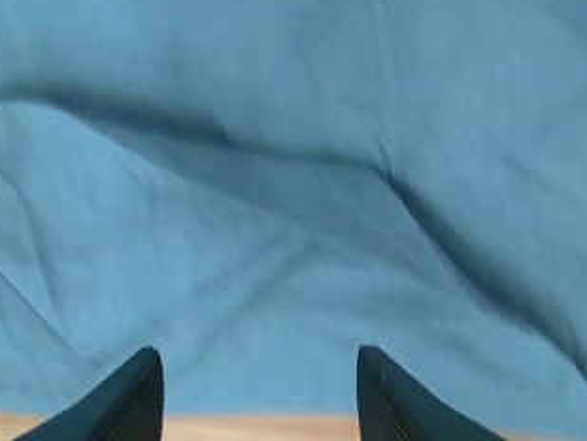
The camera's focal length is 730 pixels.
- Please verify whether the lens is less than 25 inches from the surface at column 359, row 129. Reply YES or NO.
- YES.
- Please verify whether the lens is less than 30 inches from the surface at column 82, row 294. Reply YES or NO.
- YES.
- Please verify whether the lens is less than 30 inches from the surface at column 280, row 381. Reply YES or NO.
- YES.
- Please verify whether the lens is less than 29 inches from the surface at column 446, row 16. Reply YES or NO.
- YES.
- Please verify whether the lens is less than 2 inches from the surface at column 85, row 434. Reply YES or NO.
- NO.
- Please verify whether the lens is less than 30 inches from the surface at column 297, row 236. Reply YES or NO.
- YES.
